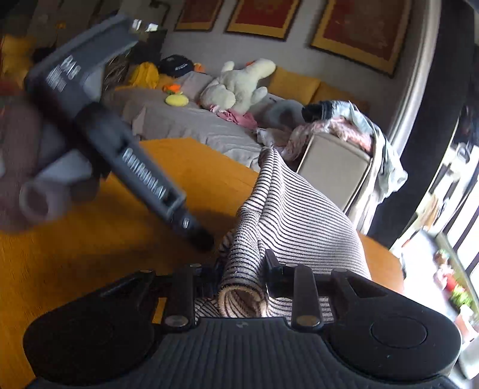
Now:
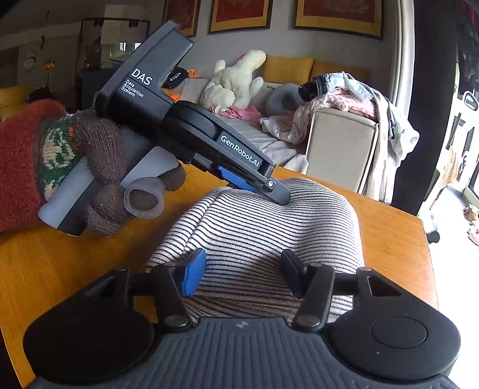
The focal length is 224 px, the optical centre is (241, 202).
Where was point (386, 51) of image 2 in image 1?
[394, 90]
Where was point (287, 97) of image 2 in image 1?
[287, 112]
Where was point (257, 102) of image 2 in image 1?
[256, 111]
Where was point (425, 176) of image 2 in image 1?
[403, 215]
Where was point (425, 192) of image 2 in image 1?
[401, 230]
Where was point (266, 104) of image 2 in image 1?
[264, 115]
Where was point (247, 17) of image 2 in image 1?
[267, 25]
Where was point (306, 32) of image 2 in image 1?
[320, 54]
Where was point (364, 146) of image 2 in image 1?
[354, 177]
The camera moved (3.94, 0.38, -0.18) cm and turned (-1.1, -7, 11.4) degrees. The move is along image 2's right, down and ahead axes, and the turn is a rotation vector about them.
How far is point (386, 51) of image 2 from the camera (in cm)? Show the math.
Match in image 1: (394, 90)
Lens distortion: too large to triangulate
Depth: about 99.4 cm
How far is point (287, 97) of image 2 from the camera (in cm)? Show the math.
Match in image 1: (287, 112)
Lens distortion: too large to triangulate
Depth: about 129.0 cm
